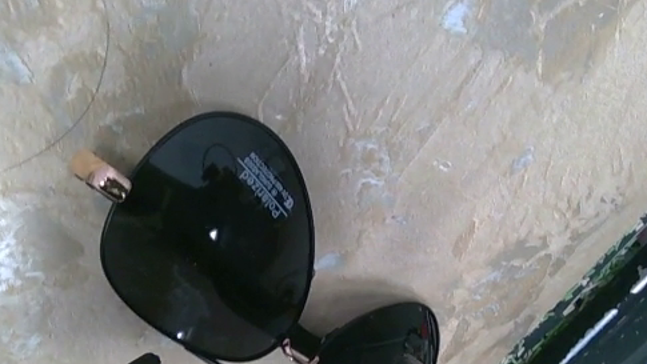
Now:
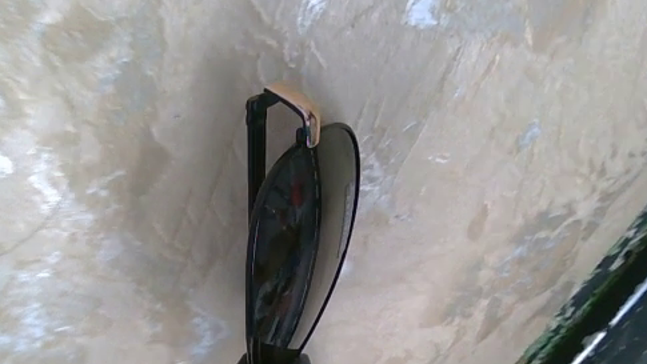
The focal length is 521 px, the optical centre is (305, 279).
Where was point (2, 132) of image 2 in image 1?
[26, 37]
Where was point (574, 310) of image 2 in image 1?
[524, 350]
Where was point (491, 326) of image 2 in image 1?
[456, 349]
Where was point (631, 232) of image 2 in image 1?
[585, 281]
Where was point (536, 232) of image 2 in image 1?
[512, 259]
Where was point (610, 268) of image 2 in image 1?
[562, 313]
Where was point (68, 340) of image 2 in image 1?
[36, 289]
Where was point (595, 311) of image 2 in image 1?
[545, 352]
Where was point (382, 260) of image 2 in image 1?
[371, 260]
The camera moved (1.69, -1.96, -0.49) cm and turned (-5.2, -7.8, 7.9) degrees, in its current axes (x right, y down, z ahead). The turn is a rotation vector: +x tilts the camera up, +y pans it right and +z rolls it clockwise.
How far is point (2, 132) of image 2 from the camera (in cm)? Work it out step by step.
In image 1: (26, 37)
Lens distortion: small
Corrected for the turn = (26, 37) rotated by (5.2, 7.8, -7.9) degrees = (70, 31)
Parallax in y = 31 - 132 = -101 px
Pixels from centre = 31 - 279 = -248 px
Depth = (focal length · move down - pixels from centre · move ahead) / parallax = (521 · (-1.96) - (-248) · (-0.49)) / (-101) = (-1021.16 - 121.52) / (-101) = -1142.68 / (-101) = 11.3 cm
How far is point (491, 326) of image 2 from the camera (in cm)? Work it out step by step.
In image 1: (456, 349)
Lens distortion: small
Corrected for the turn = (456, 349) rotated by (5.2, 7.8, -7.9) degrees = (541, 276)
Parallax in x = 541 - 491 = 50 px
Pixels from centre = 541 - 305 = 236 px
Depth = (focal length · move right - pixels from centre · move ahead) / parallax = (521 · 1.69 - 236 · (-0.49)) / 50 = (880.49 - (-115.64)) / 50 = 996.13 / 50 = 19.9 cm
